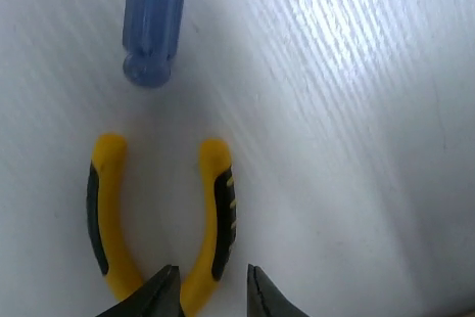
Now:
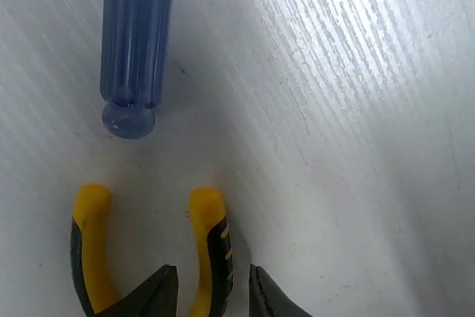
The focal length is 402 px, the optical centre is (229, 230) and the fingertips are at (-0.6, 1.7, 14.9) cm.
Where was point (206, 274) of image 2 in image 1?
[212, 223]
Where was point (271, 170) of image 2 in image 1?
[273, 124]
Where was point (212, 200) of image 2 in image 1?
[220, 151]
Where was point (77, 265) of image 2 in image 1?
[92, 210]
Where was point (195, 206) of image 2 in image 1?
[204, 155]
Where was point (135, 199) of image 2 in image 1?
[149, 147]
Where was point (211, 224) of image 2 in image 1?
[218, 172]
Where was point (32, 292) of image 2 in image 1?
[47, 243]
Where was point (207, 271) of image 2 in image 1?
[213, 220]
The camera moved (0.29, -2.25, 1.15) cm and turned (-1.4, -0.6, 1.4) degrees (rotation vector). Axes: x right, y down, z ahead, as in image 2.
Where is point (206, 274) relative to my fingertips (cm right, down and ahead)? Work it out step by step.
Same point in image 1: (212, 223)
Lens distortion: small
With the camera's turn undone = (212, 223) rotated by (1.4, 0.6, -1.4) degrees = (216, 214)
Parallax in y = 214 - 274 = -60 px
Pixels from centre = 214 - 230 = -16 px
Depth = (focal length · move down - pixels from centre · move ahead) / parallax = (402 · (-2.25) - (-16) · 1.15) / (-60) = (-904.5 - (-18.4)) / (-60) = -886.1 / (-60) = 14.8 cm
Right of the camera = (x - centre x) · depth / focal length = (206 - 229) · 14.8 / 402 = -0.8 cm
Down from the camera = (y - centre y) · depth / focal length = (274 - 230) · 14.8 / 402 = 1.6 cm
From the fingertips = (right, down, depth) - fingertips = (-0.8, 1.6, 14.8) - (-0.6, 1.7, 14.9) = (-0.2, -0.1, -0.1) cm
Would the fingertips close on that exact spot? yes
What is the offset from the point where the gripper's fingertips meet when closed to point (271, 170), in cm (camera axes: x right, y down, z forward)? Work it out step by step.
Same point in image 1: (273, 124)
Lens distortion: small
With the camera's turn undone = (273, 124) rotated by (1.4, 0.6, -1.4) degrees = (275, 112)
Parallax in y = 112 - 170 = -58 px
Pixels from centre = 112 - 230 = -118 px
Depth = (focal length · move down - pixels from centre · move ahead) / parallax = (402 · (-2.25) - (-118) · 1.15) / (-58) = (-904.5 - (-135.7)) / (-58) = -768.8 / (-58) = 13.3 cm
Right of the camera = (x - centre x) · depth / focal length = (271 - 229) · 13.3 / 402 = 1.4 cm
Down from the camera = (y - centre y) · depth / focal length = (170 - 230) · 13.3 / 402 = -2.0 cm
From the fingertips = (right, down, depth) - fingertips = (1.4, -2.0, 13.3) - (-0.6, 1.7, 14.9) = (2.0, -3.7, -1.6) cm
Would the fingertips close on that exact spot? no
